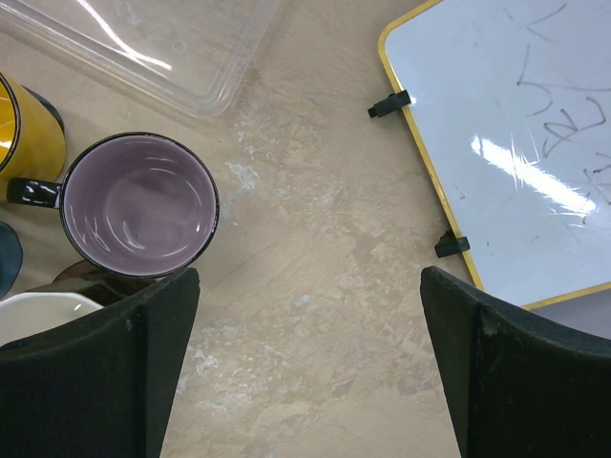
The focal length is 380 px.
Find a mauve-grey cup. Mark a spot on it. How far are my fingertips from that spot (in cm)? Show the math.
Where the fingertips would meet: pixel (308, 273), depth ≈ 15.0 cm
Mauve-grey cup: pixel (138, 204), depth ≈ 30.0 cm
Forward = object depth − fingertip depth = 30.0 − 15.0 = 15.0 cm
Right of the fingertips ≈ -13.8 cm
Down from the fingertips ≈ -3.9 cm
Total distance = √(forward² + right² + down²) = √(15.0² + (-13.8)² + (-3.9)²) = 20.8 cm
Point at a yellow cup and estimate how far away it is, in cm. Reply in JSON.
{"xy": [32, 143], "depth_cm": 22.6}
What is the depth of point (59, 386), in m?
0.068
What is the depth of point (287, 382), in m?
0.349
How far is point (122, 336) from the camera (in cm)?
9.1
